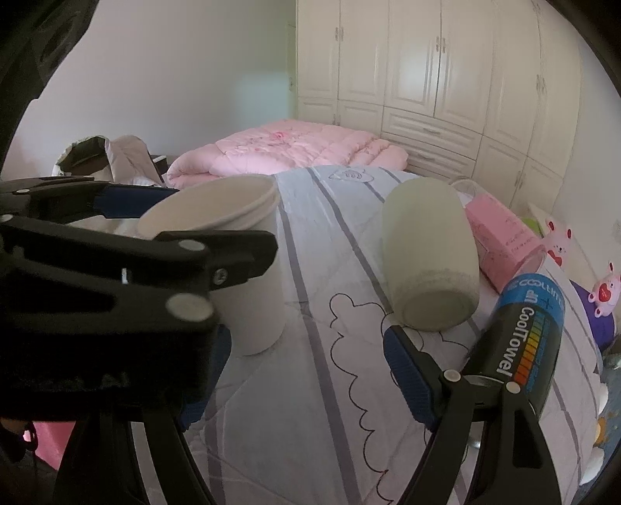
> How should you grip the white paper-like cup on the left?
Close the jaws gently around its sides so the thin wall doesn't get crushed.
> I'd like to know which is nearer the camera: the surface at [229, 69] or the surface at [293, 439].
The surface at [293, 439].
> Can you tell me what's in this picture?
Black gripper jaws reach over a table with a striped cloth holding a white cup, a pale cylindrical container, a pink item and a dark can, with a pink-covered bed and white cupboards behind.
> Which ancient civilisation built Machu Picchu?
Machu Picchu was built by the Inca in the fifteenth century.
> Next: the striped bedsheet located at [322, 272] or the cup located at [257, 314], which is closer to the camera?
The cup.
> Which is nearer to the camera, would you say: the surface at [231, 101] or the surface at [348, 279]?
The surface at [348, 279].
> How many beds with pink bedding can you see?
Just one.
